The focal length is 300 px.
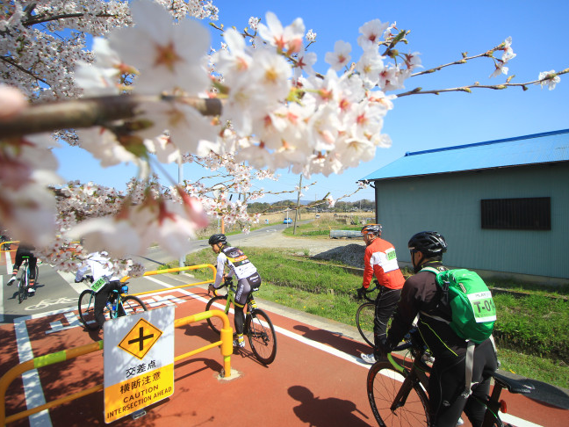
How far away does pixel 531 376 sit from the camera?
3.94 metres

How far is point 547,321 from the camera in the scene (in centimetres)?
537

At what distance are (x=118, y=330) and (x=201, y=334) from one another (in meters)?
2.92

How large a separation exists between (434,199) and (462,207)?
0.99 meters

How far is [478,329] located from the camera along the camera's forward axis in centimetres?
224

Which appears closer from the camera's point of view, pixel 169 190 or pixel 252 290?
pixel 169 190

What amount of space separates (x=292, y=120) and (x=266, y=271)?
10.5 m

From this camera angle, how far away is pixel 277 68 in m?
0.83

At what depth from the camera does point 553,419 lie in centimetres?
314

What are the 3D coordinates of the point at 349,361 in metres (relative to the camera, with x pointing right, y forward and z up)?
(1.00, 4.57, -2.24)

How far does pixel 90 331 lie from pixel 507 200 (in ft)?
38.2

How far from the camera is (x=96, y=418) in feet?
11.7

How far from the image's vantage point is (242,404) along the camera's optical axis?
370 centimetres

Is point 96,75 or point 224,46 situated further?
point 224,46

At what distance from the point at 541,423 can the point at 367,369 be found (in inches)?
77.7

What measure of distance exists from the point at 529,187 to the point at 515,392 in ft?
30.1

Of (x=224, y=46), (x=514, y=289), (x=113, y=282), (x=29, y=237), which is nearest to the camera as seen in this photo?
(x=29, y=237)

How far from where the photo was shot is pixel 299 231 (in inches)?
1332

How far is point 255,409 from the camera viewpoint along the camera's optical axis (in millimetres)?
3592

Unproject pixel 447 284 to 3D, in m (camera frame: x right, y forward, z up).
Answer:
(1.31, 2.39, -0.57)

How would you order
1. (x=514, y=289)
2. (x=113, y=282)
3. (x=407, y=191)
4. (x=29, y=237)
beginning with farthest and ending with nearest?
(x=407, y=191) > (x=514, y=289) > (x=113, y=282) > (x=29, y=237)

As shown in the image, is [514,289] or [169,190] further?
[514,289]

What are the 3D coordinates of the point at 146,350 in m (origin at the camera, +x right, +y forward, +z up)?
(-1.52, 3.42, -1.50)
